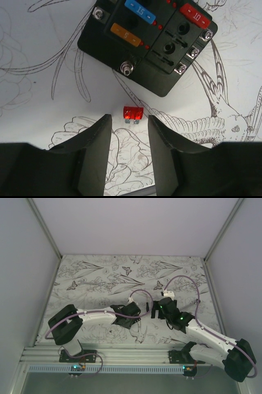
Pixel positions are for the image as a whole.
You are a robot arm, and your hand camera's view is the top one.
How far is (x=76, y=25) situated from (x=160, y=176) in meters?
0.119

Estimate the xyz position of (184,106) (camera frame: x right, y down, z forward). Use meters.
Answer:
(0.051, 0.008, 0.154)

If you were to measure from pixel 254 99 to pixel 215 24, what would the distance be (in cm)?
8.6

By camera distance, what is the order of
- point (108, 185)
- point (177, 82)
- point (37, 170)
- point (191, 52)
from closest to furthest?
1. point (37, 170)
2. point (191, 52)
3. point (177, 82)
4. point (108, 185)

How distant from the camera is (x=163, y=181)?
0.081 metres

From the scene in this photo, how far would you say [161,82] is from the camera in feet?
0.447

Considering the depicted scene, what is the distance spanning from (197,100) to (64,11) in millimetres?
133

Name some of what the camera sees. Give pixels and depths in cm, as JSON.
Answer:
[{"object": "loose red fuse", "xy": [133, 113], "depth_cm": 15.3}, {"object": "fuse box", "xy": [147, 41], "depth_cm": 10.7}, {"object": "bench", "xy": [41, 102], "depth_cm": 15.0}]

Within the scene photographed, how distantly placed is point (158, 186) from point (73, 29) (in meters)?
0.125

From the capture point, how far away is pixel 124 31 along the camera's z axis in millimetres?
95

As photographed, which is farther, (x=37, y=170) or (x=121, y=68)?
(x=121, y=68)

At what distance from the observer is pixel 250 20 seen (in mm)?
121

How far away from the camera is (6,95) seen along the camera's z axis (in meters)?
0.146

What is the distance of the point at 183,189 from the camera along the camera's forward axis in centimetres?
6.0

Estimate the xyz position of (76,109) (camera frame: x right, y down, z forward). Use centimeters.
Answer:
(-5.3, 1.0, 15.4)

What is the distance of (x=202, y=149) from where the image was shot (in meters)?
0.070

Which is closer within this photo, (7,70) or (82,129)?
(7,70)

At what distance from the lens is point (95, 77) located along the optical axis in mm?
140
